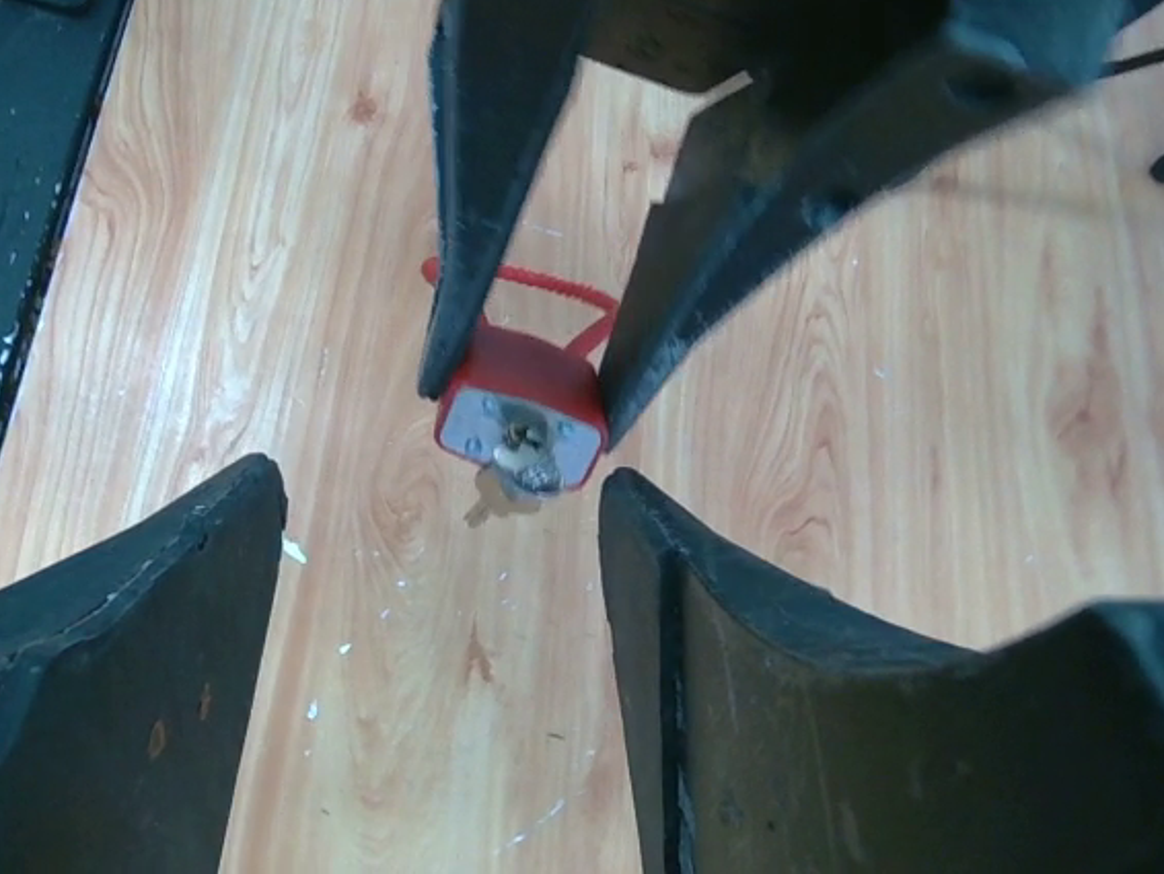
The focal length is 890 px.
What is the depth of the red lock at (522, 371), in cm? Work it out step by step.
Real size: about 2.9 cm
Edge pixels: (468, 354), (599, 397)
Size in pixels = sqrt((599 - 468)^2 + (397 - 354)^2) = 138 px
Distance = focal length * real size / size in pixels = 890 * 2.9 / 138 = 18.7 cm
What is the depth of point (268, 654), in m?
0.351
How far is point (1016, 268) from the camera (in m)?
0.523
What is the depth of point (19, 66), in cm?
38.9
